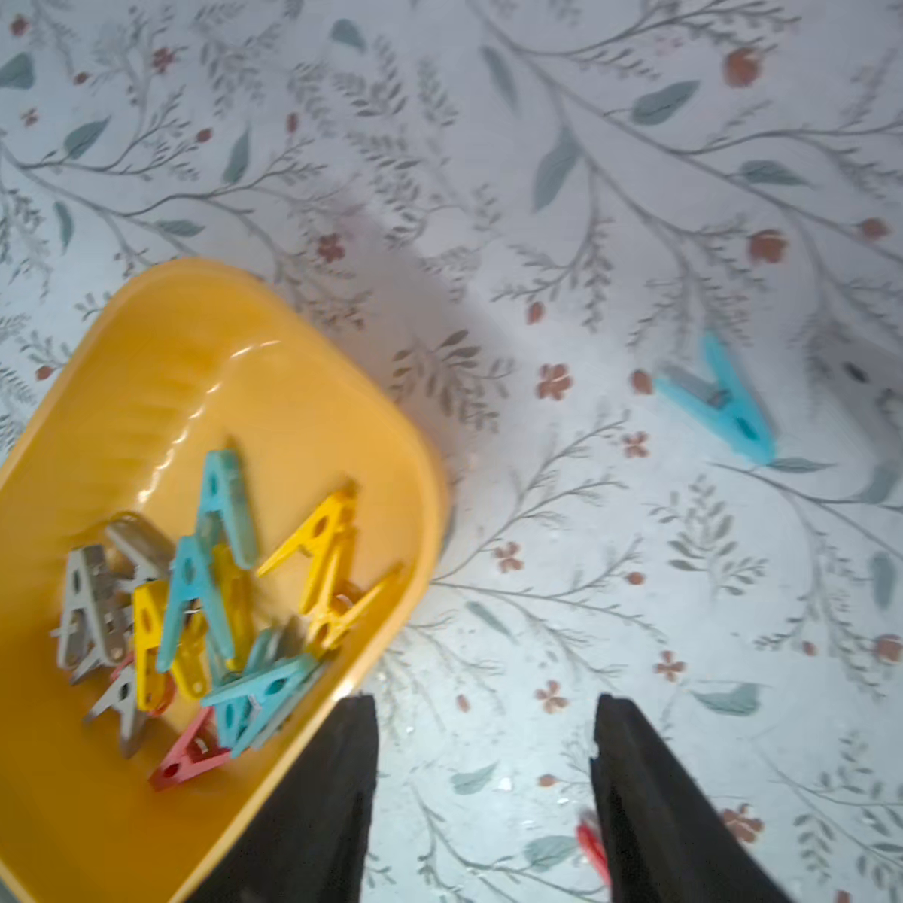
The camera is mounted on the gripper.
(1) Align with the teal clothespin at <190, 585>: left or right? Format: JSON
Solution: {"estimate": "left"}
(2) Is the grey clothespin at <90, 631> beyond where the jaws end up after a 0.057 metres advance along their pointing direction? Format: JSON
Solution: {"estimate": true}
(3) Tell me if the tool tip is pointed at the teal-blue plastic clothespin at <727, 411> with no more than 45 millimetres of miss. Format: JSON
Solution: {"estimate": false}
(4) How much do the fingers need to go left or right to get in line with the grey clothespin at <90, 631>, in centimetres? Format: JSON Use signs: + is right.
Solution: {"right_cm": -20.2}
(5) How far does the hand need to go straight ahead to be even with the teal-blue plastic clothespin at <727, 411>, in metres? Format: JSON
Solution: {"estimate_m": 0.132}
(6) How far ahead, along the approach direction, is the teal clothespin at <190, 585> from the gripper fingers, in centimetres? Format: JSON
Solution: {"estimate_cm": 11.8}
